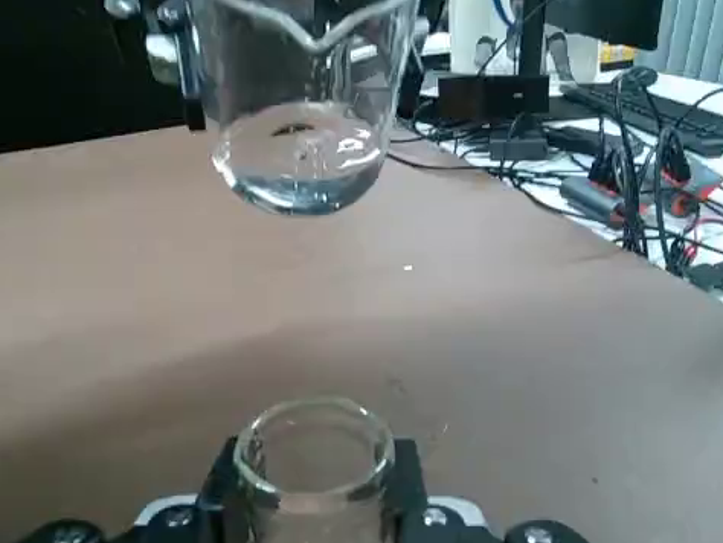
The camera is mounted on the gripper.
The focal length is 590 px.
### Measure how far the point at x=150, y=476 and the point at x=668, y=523 are from each other. [inches]
About 11.9 in

### Depth to the point at x=58, y=106, please. [inches]
About 43.7 in

### Of the point at x=237, y=502 and the point at x=150, y=476, is the latter farther from the camera? Answer yes or no.
Yes

